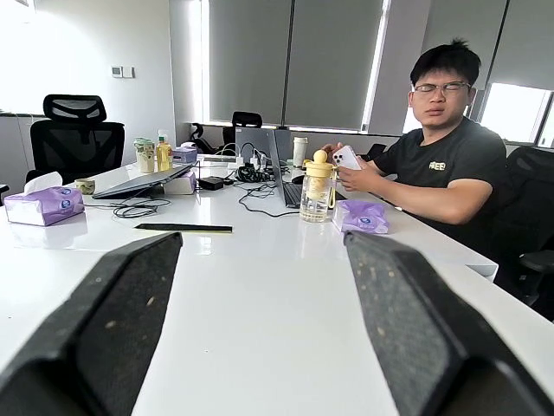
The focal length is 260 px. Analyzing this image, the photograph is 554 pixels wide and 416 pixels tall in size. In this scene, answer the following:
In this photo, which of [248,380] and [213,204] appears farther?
[213,204]

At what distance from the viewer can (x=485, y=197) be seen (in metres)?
0.737

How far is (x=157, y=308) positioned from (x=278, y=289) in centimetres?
33.8

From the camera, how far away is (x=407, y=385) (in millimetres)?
62

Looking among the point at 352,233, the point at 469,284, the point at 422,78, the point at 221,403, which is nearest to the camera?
the point at 352,233

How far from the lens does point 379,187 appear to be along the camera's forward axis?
817mm

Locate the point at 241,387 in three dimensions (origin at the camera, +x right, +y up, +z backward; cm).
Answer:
(-2.8, -15.9, -25.5)

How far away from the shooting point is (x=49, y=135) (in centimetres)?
142.3

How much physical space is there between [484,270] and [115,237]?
75.9cm

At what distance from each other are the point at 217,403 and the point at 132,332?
0.716ft

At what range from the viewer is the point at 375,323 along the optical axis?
3.01 inches

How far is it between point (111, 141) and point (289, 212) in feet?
4.278

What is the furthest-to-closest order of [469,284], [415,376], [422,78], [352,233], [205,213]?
[422,78] → [205,213] → [469,284] → [352,233] → [415,376]

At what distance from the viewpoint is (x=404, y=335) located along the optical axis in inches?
2.48

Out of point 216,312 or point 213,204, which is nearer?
point 216,312

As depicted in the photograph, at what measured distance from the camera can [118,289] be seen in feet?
0.207

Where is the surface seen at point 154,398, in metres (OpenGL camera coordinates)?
(-0.105, -0.159, -0.240)

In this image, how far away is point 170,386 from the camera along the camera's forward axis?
0.251 metres

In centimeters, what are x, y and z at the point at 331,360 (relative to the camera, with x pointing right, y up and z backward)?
(6.7, -15.2, -29.1)

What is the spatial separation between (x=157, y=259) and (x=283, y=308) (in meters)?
0.309

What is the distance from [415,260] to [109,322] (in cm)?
7.5

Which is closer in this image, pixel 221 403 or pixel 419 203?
pixel 221 403

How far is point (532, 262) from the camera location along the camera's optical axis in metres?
0.812
